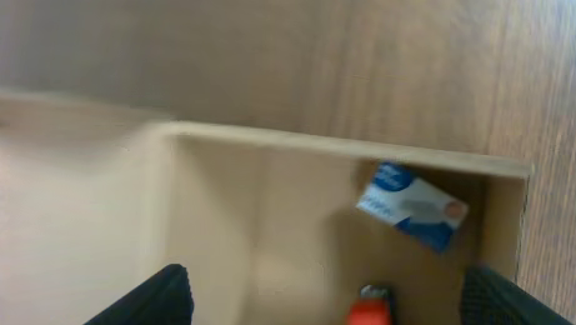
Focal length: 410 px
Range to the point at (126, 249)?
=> The camera is 7.0 in from the point at (126, 249).
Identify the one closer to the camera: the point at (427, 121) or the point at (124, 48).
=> It looks like the point at (427, 121) is nearer.
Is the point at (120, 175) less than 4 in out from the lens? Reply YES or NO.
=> NO
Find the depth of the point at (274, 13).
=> Around 9.9 in.
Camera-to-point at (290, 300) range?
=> Roughly 10.1 in from the viewpoint.
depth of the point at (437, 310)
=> Approximately 8.9 in.
